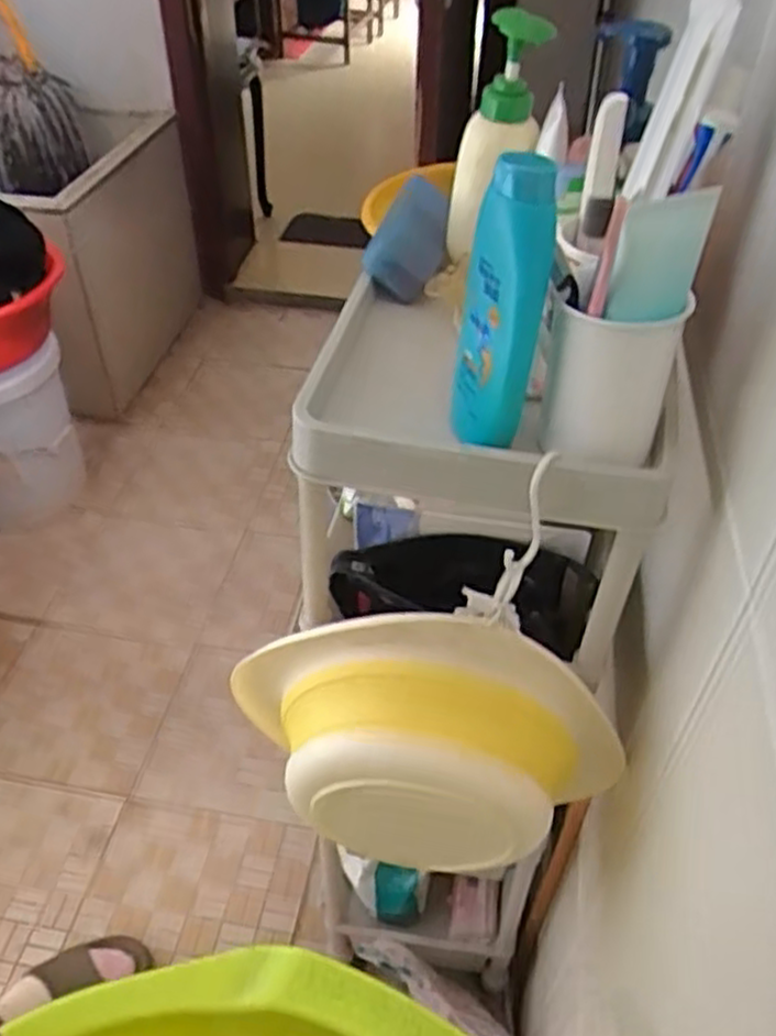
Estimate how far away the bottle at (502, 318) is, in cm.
44.4
